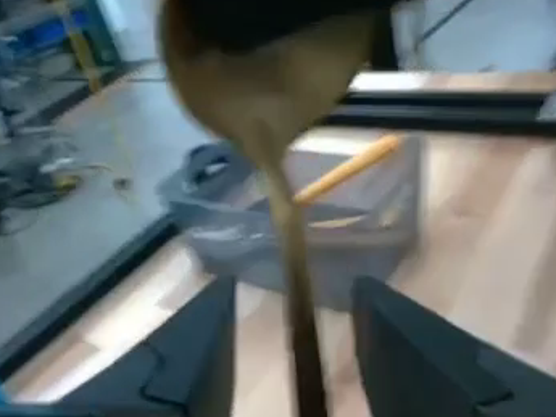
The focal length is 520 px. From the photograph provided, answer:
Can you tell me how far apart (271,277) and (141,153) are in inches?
107.09

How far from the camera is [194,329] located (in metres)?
0.078

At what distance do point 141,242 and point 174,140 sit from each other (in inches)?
103.62

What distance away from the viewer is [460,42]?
331.5cm

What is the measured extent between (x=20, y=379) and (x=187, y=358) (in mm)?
386

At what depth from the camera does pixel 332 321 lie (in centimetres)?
37.7

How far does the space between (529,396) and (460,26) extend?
12.853ft

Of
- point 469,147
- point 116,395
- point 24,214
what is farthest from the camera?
point 24,214

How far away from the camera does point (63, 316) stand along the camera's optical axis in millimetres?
427

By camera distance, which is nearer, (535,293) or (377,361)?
(377,361)

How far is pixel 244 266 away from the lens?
1.387ft

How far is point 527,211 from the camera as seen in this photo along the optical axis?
43.6 centimetres

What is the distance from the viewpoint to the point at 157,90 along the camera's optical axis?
3.978m

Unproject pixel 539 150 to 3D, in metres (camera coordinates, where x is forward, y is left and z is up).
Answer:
(0.511, -0.249, 0.056)

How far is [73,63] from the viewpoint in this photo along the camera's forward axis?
15.151ft

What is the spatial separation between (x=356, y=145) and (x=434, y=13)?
354.1 centimetres

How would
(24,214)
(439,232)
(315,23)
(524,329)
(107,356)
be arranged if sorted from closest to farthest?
(315,23), (524,329), (107,356), (439,232), (24,214)

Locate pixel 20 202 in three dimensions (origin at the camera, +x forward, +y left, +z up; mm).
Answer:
(2713, 1383, 35)

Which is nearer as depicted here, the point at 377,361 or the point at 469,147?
the point at 377,361

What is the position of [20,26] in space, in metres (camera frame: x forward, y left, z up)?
(3.593, 1.840, 1.299)

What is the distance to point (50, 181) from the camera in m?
2.820

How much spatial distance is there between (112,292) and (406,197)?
0.266 meters
